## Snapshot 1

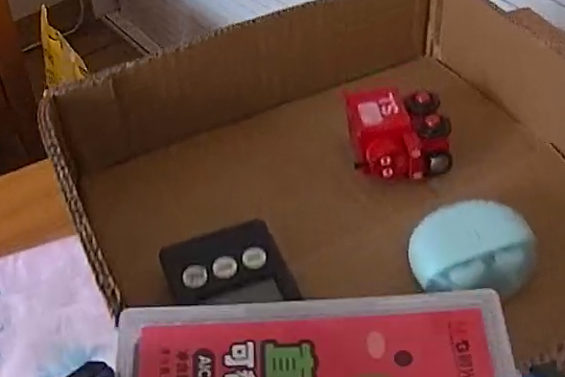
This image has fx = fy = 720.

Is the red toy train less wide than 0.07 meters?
Yep
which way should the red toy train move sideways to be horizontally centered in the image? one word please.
left
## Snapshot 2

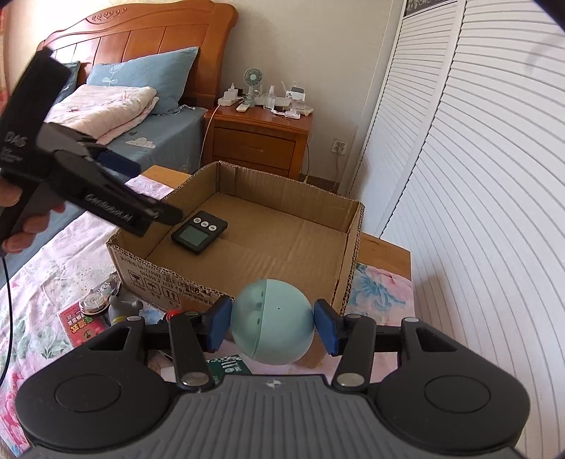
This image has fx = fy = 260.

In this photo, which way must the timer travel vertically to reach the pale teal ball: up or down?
down
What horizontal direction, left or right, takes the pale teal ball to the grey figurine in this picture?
left
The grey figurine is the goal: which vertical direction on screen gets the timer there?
down
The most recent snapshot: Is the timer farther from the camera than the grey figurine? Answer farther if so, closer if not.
farther
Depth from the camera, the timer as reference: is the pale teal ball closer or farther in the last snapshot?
closer
